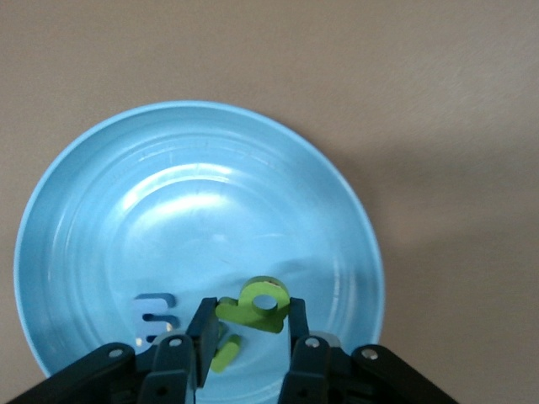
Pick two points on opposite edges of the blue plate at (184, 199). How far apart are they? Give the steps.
Physical span ≈ 18.7 cm
Edges: (16, 245), (367, 218)
Apparent span = √((367 - 16)² + (245 - 218)²) = 352 px
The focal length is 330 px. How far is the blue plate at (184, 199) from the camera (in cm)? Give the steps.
Depth = focal length × physical span / apparent span = 330 × 18.7 / 352 = 17.5 cm
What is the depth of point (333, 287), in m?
0.183
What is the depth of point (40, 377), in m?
0.215
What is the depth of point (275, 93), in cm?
18.4
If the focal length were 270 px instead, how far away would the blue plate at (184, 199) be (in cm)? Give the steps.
Depth = focal length × physical span / apparent span = 270 × 18.7 / 352 = 14.3 cm
